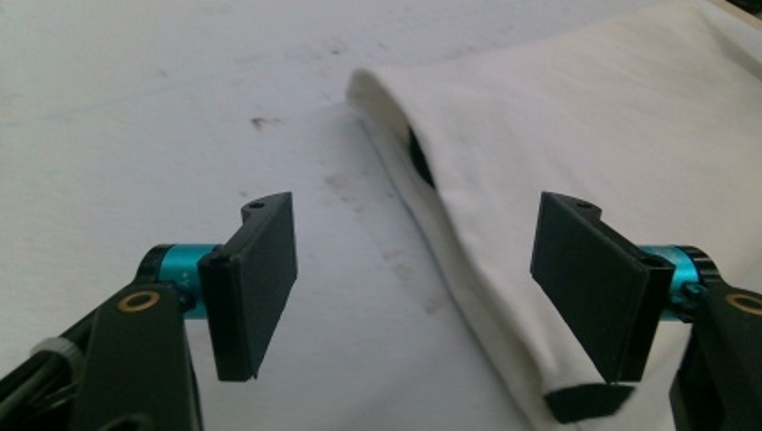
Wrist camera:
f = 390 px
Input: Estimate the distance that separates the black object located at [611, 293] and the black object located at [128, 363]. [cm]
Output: 10.4 centimeters.
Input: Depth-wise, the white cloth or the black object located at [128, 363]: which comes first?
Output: The black object.
